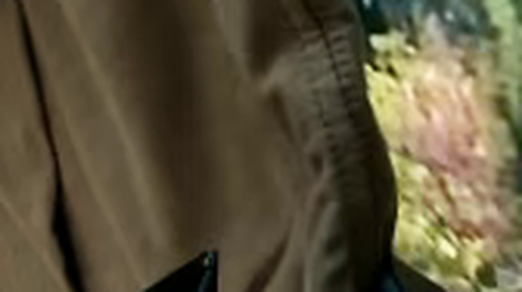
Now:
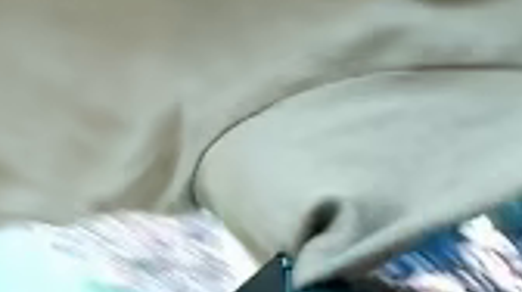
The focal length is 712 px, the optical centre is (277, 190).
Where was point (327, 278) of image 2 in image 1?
on the gripper
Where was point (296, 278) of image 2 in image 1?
moved
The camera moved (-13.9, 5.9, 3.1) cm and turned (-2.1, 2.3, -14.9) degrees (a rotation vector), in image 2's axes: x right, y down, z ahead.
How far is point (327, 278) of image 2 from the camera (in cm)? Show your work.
In image 1: it moves with the camera, so can't triangulate
Depth by eye ≈ 14.8 cm
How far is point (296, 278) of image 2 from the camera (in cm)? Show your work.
In image 1: it moved, so can't triangulate
Depth by eye ≈ 14.8 cm
